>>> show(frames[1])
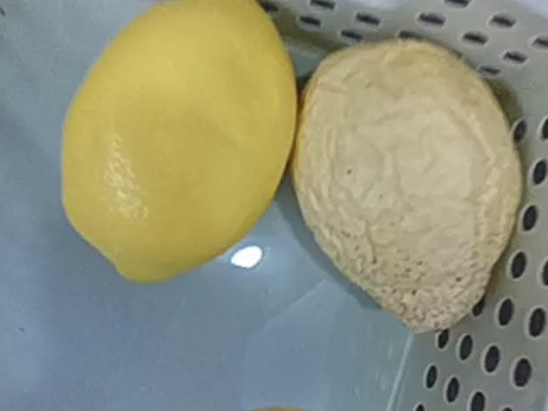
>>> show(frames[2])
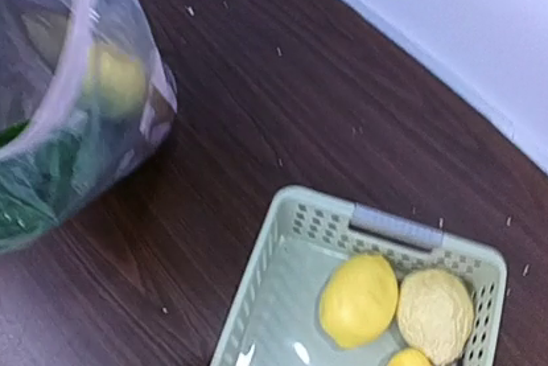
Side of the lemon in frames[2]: right.
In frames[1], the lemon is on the left.
